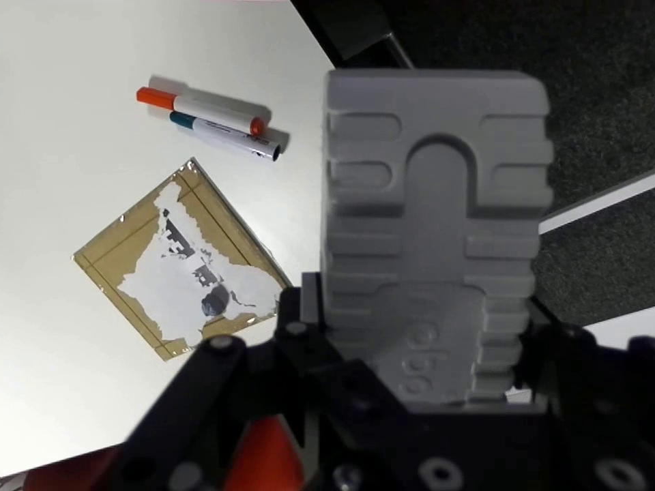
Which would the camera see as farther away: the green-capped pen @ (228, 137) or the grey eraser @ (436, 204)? The green-capped pen
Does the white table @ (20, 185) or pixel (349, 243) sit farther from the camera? The white table @ (20, 185)
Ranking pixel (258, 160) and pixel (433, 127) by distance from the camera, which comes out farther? Pixel (258, 160)
